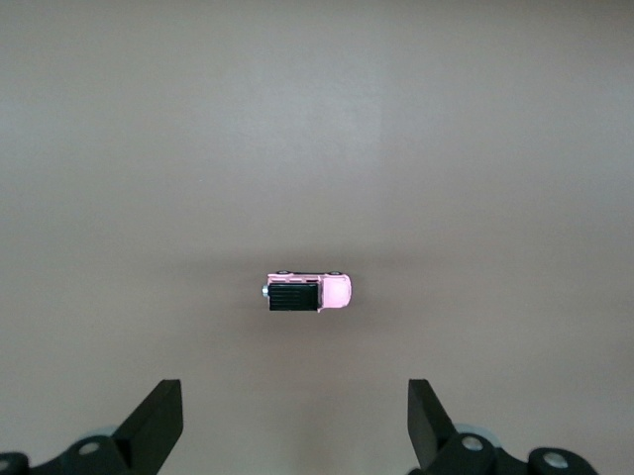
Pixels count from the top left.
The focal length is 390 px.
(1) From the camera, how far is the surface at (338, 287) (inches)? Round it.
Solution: 22
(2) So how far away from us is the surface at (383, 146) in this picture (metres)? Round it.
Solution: 0.57
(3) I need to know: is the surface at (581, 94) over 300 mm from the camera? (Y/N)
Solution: Y
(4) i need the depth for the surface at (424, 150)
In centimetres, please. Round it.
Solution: 57
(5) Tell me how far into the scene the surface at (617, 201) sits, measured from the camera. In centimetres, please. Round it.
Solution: 59
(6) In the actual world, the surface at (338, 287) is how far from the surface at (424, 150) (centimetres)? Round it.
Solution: 24
